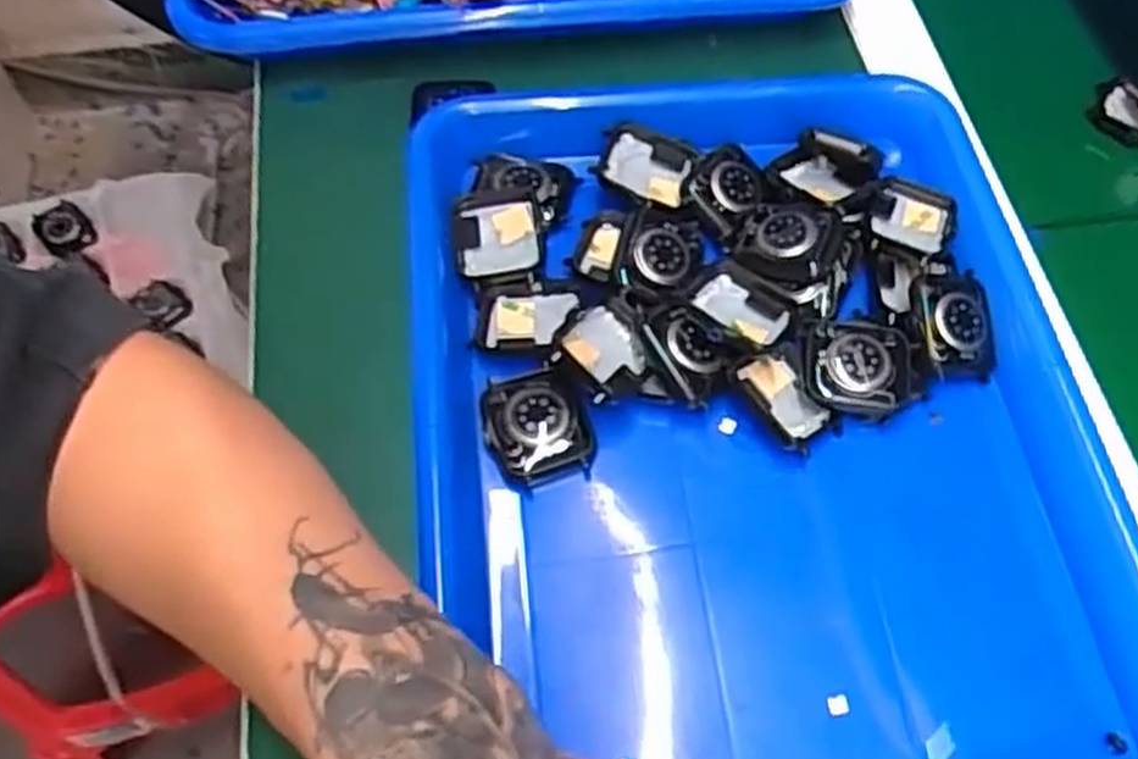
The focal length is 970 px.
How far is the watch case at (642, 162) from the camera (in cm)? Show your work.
Edges: (603, 152), (689, 181)
Real size: about 4.1 cm
Size in pixels = sqrt((689 - 603)^2 + (181 - 152)^2) = 91 px
Distance from the camera = focal length * real size / size in pixels = 970 * 4.1 / 91 = 43.7 cm
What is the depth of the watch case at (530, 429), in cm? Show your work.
Edges: (517, 376), (549, 480)
Real size: about 4.2 cm
Size in pixels = sqrt((549 - 517)^2 + (480 - 376)^2) = 109 px
Distance from the camera = focal length * real size / size in pixels = 970 * 4.2 / 109 = 37.4 cm
